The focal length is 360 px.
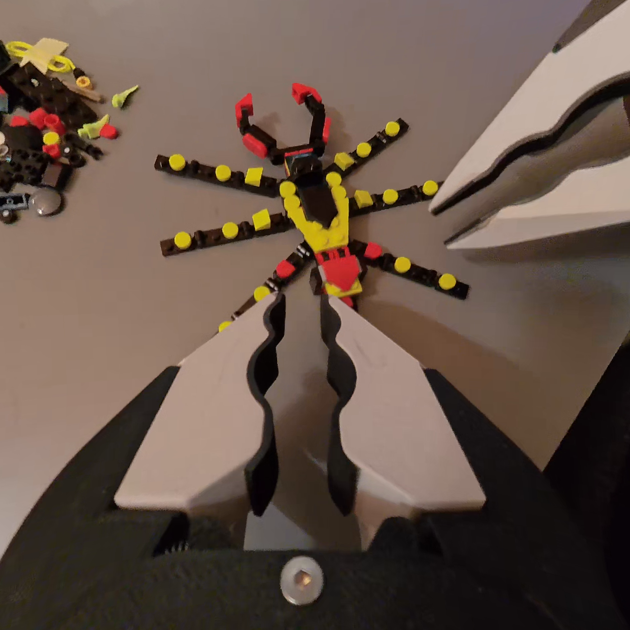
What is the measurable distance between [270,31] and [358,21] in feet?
0.20

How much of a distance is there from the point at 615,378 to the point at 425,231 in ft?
0.41

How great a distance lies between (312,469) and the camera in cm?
15.9

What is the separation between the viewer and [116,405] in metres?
0.16

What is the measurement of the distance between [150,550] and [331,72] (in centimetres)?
26.8

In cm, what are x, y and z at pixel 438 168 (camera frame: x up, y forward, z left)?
(8.6, 22.2, -7.3)

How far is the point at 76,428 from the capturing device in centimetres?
15.6

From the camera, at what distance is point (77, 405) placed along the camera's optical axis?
159 millimetres

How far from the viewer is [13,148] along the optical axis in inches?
7.63

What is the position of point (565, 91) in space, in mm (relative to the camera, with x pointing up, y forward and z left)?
(77, 133, -87)

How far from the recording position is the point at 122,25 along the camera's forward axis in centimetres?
23.8

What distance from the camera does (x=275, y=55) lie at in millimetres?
241

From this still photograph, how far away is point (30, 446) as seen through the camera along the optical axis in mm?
152

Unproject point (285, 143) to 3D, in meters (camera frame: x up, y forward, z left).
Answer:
(0.100, 0.219, 0.018)

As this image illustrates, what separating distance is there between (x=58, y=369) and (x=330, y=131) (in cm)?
19.5

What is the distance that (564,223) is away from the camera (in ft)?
0.45

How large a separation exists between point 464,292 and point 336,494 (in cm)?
14.1
